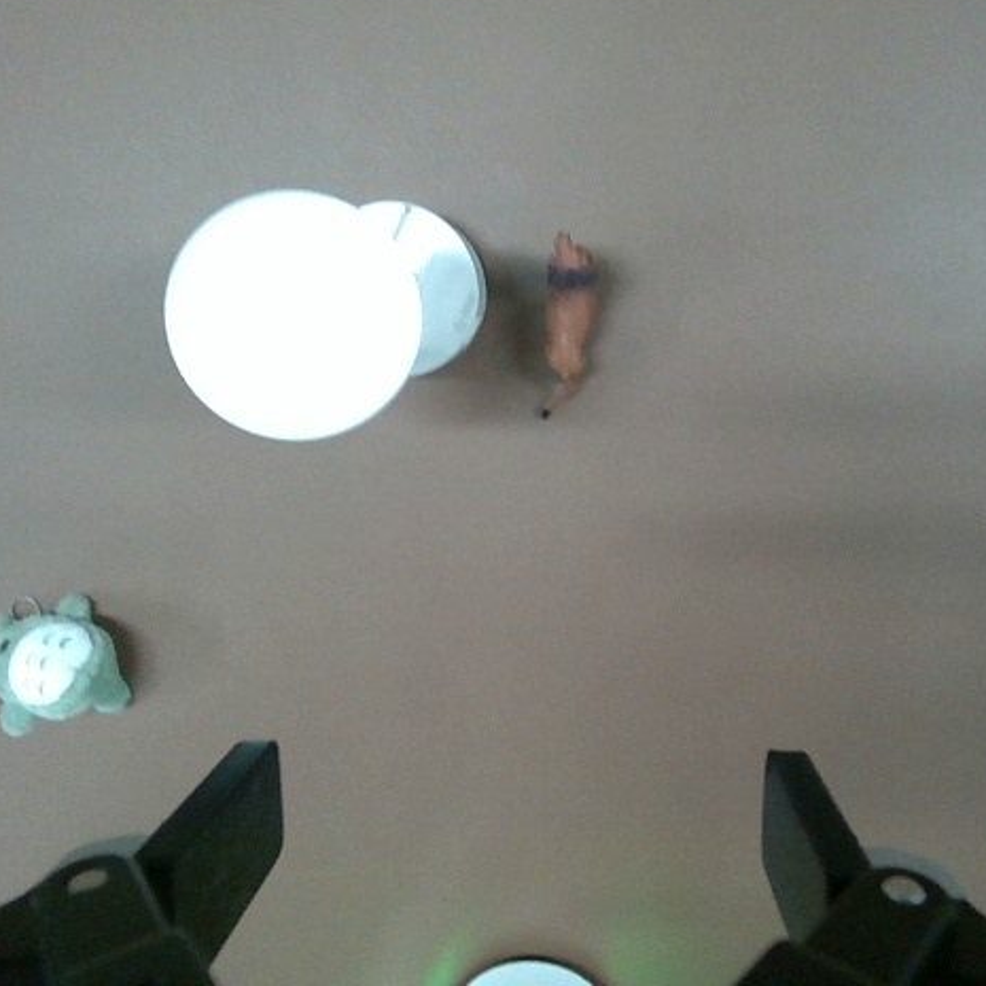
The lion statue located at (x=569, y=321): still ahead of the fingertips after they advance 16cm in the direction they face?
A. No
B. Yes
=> B
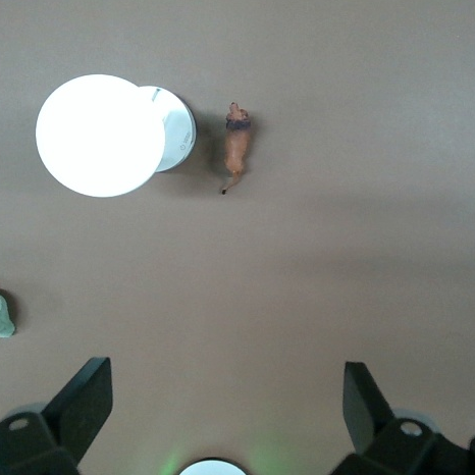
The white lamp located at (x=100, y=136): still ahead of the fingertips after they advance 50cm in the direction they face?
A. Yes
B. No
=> B
